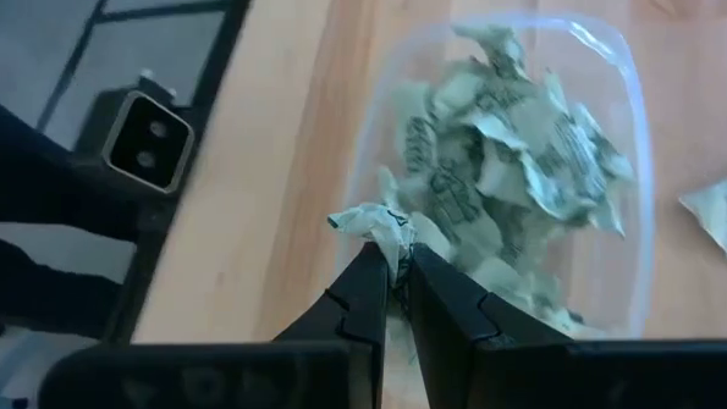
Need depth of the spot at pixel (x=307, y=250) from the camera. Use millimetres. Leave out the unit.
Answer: 198
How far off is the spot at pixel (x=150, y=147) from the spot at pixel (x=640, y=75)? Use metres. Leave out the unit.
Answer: 0.242
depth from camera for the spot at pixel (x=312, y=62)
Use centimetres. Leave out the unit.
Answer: 24.1
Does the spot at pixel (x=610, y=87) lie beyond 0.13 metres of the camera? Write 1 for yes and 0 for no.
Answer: 1
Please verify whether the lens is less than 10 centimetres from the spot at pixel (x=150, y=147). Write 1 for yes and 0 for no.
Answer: 0
